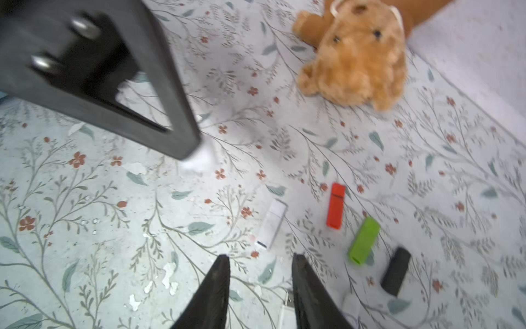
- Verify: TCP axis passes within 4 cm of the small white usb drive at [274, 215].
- no
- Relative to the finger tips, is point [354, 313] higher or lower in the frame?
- lower
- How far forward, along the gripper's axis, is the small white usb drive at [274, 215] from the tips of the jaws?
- approx. 11.4 cm
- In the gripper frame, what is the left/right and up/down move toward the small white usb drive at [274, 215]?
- right 1.6 cm, down 7.0 cm
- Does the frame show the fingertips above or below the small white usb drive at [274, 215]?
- below
